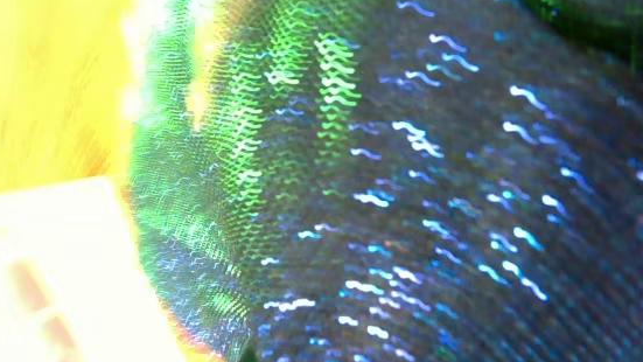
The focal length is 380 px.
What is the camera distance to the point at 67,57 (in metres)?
0.27

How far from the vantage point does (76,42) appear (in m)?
0.25

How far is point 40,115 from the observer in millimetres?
329

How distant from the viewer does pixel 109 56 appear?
23.0cm

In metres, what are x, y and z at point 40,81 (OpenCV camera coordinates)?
(-0.230, -0.082, 0.307)

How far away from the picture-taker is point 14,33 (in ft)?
1.02

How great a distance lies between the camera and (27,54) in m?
0.31

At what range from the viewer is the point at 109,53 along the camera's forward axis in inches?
9.01

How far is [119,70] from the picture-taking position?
22.7 cm

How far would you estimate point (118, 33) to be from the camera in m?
0.22

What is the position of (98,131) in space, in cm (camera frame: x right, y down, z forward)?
(-15.9, -3.5, 26.9)

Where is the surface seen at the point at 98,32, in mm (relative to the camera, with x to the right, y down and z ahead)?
(-136, -91, 230)
